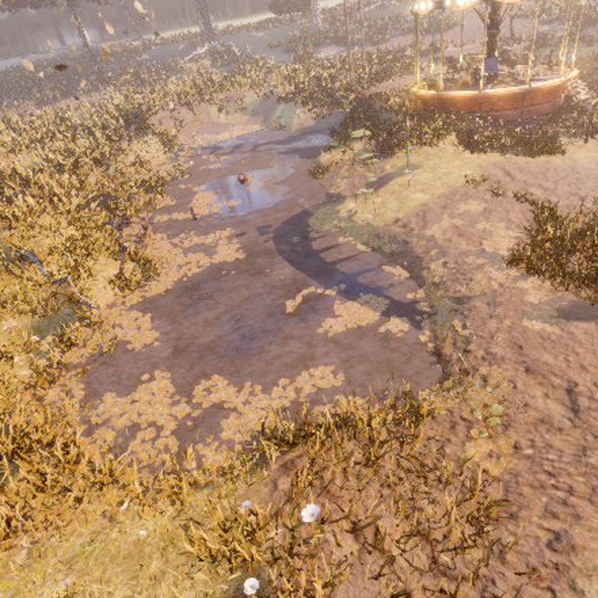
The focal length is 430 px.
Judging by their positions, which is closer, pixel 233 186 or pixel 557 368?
pixel 557 368

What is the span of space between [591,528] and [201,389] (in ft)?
20.7

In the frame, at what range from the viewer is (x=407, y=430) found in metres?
6.56

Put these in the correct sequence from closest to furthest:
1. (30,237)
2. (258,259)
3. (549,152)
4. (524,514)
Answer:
1. (524,514)
2. (258,259)
3. (30,237)
4. (549,152)

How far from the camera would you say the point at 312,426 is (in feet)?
21.3

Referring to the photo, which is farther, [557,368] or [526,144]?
[526,144]

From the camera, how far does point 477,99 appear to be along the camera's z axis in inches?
769

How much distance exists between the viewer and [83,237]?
13174 mm

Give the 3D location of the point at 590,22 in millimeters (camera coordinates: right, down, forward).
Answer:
(21752, -20565, 31722)

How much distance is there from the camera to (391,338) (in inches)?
340

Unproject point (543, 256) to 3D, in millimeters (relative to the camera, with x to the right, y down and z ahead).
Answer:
(5285, -904, 9135)

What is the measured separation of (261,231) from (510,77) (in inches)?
660

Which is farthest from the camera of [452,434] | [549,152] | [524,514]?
[549,152]

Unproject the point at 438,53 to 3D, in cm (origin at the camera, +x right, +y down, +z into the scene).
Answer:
(1150, -2004, 3542)

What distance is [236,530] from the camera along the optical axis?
5147 mm

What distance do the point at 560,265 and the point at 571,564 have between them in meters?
6.05

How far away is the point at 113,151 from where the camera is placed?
2332 centimetres

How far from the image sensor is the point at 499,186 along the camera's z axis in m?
12.6

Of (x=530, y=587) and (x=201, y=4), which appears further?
(x=201, y=4)

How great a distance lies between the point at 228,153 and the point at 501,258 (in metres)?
17.9

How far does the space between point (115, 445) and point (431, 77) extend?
25265mm

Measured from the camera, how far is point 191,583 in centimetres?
472

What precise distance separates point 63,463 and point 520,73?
26.1 metres
